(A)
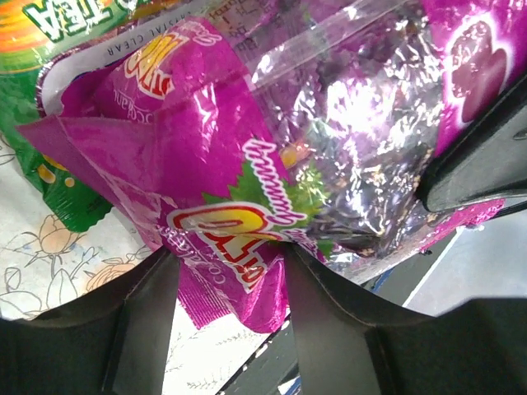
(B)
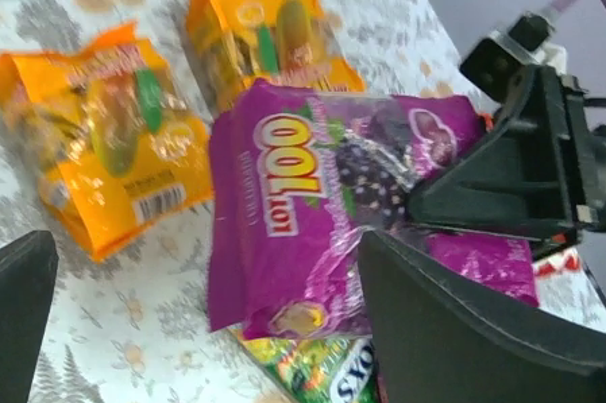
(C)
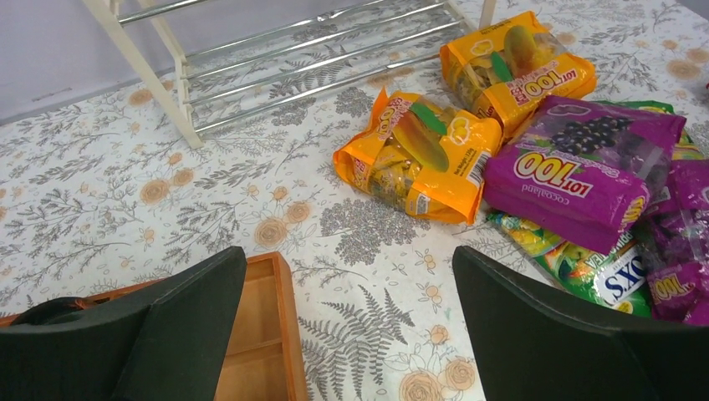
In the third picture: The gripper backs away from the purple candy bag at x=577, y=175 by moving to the left.
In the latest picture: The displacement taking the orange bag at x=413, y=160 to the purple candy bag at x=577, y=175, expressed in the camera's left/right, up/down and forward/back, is 5 inches right, 1 inch down and 3 inches back.
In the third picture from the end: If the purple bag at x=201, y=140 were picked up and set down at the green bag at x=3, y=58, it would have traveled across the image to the left.
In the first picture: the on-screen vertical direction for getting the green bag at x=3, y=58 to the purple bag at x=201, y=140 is down
